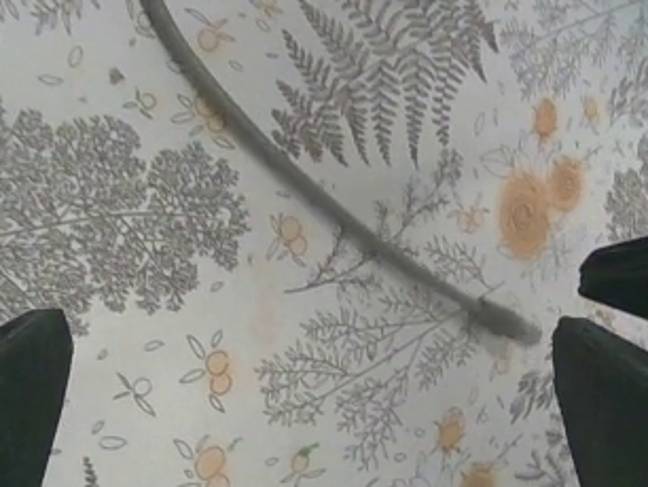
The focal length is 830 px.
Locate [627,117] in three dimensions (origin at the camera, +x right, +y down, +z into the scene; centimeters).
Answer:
(18.2, -7.5, 49.7)

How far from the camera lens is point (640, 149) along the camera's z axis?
19.92 inches

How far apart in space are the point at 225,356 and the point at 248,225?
50 millimetres

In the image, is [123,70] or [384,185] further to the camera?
[384,185]

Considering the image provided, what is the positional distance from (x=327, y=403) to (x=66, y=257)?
0.419 ft

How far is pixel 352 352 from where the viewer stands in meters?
0.35

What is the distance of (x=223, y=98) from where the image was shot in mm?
311

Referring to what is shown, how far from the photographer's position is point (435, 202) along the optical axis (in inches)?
15.24

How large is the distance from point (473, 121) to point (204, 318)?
17.6 cm

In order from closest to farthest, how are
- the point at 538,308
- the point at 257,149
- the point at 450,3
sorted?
the point at 257,149
the point at 450,3
the point at 538,308

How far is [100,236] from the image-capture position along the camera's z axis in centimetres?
28.0

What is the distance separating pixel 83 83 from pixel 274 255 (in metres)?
0.10

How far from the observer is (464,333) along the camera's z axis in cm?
40.0

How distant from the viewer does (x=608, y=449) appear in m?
0.12

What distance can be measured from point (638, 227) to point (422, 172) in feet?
0.63

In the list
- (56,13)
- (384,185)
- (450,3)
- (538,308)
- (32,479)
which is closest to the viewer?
(32,479)

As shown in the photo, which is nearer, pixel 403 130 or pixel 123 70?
pixel 123 70

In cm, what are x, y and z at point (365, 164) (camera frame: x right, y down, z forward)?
(1.8, -3.4, 35.8)

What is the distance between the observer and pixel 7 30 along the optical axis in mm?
259

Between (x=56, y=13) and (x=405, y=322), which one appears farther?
(x=405, y=322)

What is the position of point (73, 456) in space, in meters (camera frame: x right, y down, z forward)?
(-0.083, 0.070, 0.273)

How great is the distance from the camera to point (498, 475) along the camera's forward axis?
417 millimetres

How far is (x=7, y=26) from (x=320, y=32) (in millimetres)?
130
